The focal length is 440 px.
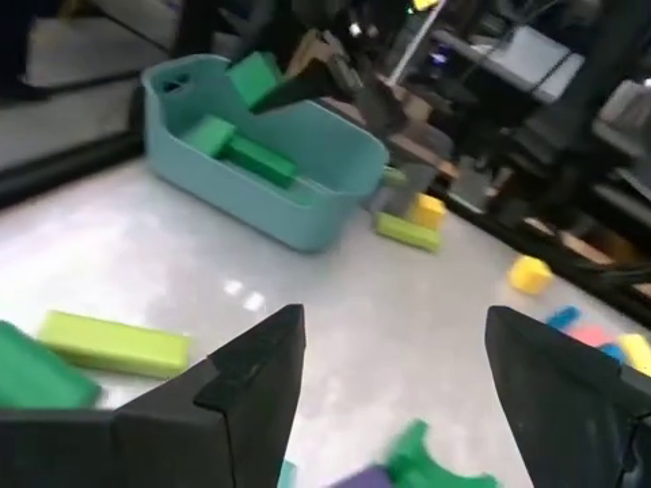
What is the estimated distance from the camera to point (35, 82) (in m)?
1.96

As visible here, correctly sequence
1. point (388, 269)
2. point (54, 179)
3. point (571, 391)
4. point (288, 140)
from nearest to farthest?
point (571, 391), point (54, 179), point (388, 269), point (288, 140)

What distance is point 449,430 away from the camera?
1.003ft

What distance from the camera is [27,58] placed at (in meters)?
1.91

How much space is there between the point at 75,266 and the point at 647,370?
51.5 cm

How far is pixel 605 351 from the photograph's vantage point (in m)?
0.43

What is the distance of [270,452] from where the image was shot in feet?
0.25

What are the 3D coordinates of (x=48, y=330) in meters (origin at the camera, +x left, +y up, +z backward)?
(0.144, -0.045, -0.232)

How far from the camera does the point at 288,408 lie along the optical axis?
3.48 inches

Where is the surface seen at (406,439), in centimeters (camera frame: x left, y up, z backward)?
(-4.7, -11.5, -25.3)

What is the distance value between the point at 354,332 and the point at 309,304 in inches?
1.63

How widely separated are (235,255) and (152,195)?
0.09 m

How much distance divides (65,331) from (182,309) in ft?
0.24

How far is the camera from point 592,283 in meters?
0.55

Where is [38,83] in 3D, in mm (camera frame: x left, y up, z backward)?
(1245, 699, -1955)

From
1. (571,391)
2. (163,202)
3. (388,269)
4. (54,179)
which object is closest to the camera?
(571,391)

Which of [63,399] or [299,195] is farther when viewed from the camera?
[299,195]

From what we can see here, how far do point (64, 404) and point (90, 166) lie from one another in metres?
0.22

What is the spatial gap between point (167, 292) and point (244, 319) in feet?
0.18

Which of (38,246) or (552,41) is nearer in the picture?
(38,246)

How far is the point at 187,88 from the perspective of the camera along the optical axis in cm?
42.0

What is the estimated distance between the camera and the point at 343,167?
1.506 ft

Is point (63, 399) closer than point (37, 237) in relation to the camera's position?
Yes
